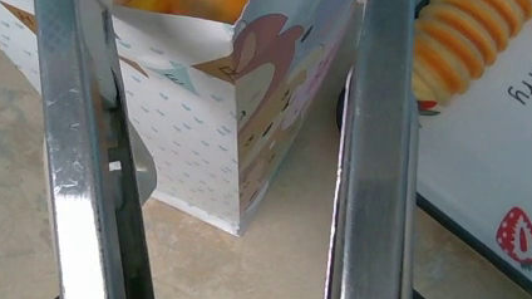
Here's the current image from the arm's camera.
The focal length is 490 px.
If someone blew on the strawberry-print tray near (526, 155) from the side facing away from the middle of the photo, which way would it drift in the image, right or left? left
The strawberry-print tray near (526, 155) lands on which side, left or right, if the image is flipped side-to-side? left
